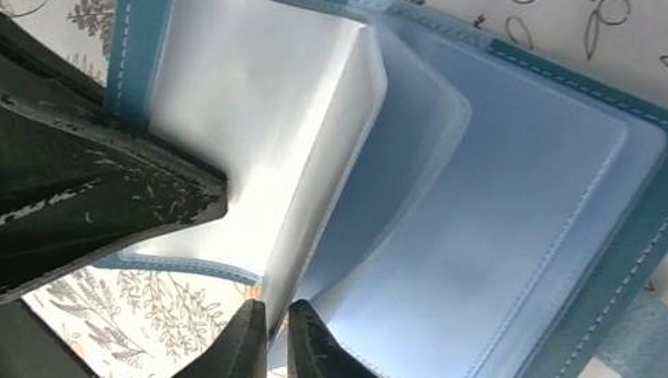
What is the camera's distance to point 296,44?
156mm

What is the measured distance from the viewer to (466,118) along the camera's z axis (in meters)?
0.156

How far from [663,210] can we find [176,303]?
0.564 feet

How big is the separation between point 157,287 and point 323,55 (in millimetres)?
131

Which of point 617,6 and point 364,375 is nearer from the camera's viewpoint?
point 364,375

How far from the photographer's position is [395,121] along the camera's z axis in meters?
0.160

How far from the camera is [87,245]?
15.8cm

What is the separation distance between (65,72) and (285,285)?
81mm

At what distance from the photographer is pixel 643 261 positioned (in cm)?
15.0

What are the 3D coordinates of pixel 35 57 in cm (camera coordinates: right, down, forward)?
(-7.6, -3.4, 14.8)

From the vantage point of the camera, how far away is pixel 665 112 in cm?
14.3

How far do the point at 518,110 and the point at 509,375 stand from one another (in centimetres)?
7.4

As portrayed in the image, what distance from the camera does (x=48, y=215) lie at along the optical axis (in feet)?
0.497

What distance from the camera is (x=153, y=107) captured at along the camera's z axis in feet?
0.510

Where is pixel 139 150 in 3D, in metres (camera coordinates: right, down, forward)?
(-0.051, -0.010, 0.152)

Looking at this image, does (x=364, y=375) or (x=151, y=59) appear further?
(x=151, y=59)

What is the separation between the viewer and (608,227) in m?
0.151

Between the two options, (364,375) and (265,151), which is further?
(265,151)

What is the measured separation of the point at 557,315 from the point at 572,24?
0.073 metres

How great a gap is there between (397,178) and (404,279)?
0.102 feet

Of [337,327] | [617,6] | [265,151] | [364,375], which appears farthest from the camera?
[337,327]

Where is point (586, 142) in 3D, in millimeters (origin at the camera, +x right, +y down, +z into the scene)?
(60, -11, 149)

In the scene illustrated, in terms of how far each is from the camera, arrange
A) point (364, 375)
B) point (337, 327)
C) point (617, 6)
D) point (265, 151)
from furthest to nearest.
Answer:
point (337, 327), point (265, 151), point (617, 6), point (364, 375)
